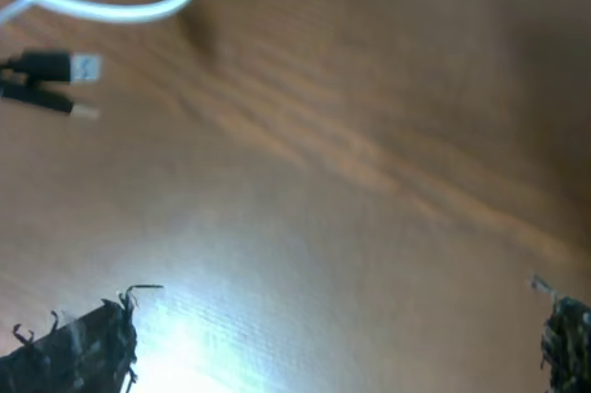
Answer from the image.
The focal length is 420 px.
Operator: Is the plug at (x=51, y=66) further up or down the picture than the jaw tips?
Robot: up
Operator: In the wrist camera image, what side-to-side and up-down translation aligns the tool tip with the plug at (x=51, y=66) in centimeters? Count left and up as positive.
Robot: [20.1, 3.0]
